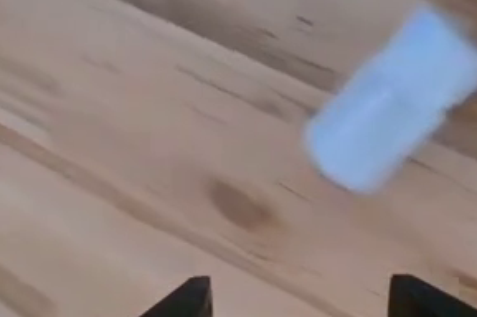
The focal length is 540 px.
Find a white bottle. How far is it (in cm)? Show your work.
Position in the image: (377, 121)
Endpoints: (323, 173), (461, 36)
Span in the image = sqrt((461 - 323)**2 + (173 - 36)**2) = 194 px
True span ~ 6.2 cm
Depth = focal length * true span / span in the image = 540 * 6.2 / 194 = 17.3 cm
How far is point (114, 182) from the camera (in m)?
0.269
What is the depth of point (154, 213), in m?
0.266
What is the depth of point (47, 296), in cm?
32.1
